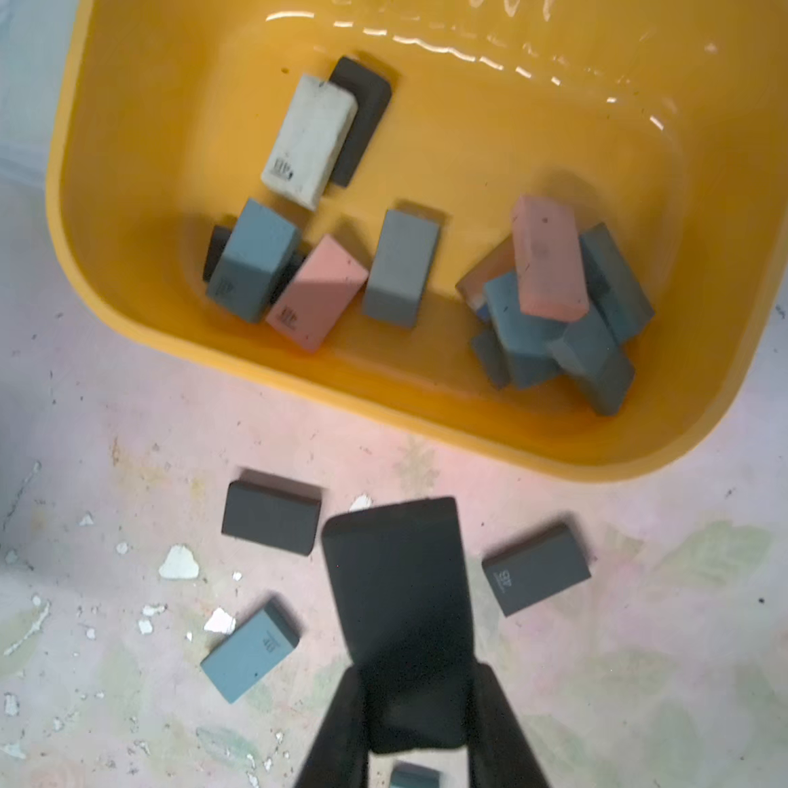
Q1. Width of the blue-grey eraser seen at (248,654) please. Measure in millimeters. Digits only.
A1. 25

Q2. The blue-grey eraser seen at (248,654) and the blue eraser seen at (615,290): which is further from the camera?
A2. blue-grey eraser

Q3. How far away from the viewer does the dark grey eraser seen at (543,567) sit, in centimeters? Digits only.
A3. 21.3

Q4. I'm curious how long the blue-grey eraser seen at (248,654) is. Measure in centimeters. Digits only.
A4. 4.7

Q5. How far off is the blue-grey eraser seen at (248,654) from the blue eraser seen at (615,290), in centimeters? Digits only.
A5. 23.0

